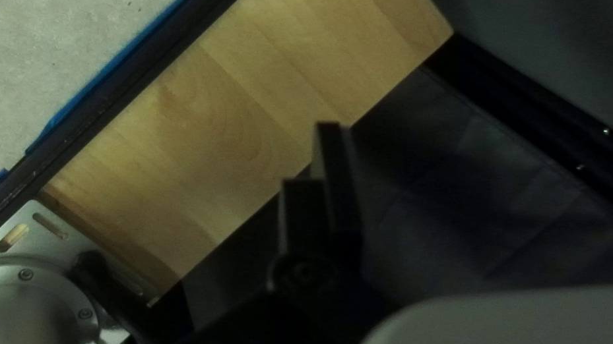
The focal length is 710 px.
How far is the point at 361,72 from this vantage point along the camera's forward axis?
0.510m

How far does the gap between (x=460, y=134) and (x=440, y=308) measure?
67.8cm

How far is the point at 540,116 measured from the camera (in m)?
0.681

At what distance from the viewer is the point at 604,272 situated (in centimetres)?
55.1

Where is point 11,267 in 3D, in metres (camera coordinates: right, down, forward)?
(-0.208, 0.068, 0.486)

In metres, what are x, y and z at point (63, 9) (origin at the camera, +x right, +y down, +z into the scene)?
(-0.152, -0.102, 0.424)

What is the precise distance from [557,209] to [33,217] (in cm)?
41.9

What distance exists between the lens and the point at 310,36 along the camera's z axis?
48.6 cm

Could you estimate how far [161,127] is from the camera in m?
0.484

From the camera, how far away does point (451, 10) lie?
776 mm

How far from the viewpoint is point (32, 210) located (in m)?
0.474

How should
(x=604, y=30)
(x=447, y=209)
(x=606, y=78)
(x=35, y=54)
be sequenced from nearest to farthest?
1. (x=35, y=54)
2. (x=604, y=30)
3. (x=606, y=78)
4. (x=447, y=209)

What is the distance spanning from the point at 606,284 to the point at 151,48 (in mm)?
371

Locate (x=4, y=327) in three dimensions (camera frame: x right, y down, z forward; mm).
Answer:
(-191, 99, 437)

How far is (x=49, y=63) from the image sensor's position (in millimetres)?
436

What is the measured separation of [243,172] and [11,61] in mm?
181

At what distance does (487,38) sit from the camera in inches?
29.19

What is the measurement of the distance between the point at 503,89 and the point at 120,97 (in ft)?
1.424

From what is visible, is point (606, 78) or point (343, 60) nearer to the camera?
point (343, 60)

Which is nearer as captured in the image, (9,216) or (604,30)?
(9,216)

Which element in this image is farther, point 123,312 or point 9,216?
point 123,312

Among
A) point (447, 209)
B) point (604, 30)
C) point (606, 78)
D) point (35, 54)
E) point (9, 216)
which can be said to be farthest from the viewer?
point (447, 209)

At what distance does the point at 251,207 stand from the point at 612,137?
0.313 m
